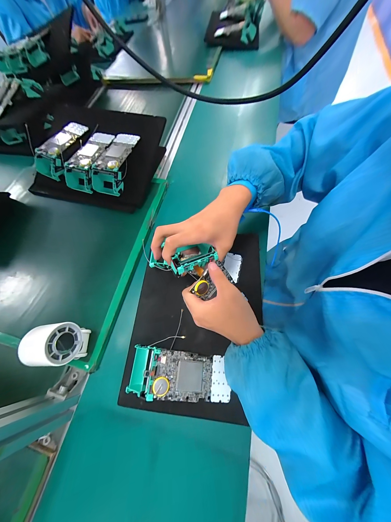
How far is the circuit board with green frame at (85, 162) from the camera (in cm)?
45.7
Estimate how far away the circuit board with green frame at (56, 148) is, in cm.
47.5
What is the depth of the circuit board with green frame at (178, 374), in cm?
29.2
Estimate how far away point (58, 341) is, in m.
0.27
